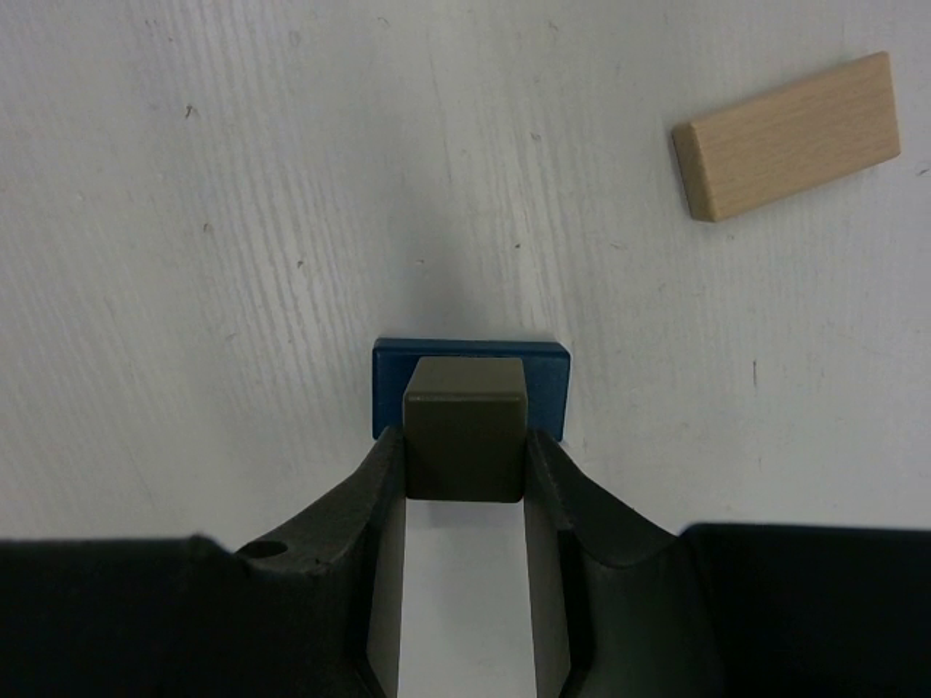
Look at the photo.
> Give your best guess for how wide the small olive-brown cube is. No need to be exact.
about 0.03 m
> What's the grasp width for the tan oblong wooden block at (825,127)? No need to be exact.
about 0.03 m
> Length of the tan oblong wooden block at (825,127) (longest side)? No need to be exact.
about 0.06 m
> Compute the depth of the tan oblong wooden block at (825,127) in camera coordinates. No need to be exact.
about 0.16 m
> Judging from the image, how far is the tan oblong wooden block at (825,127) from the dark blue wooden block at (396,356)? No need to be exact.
about 0.14 m
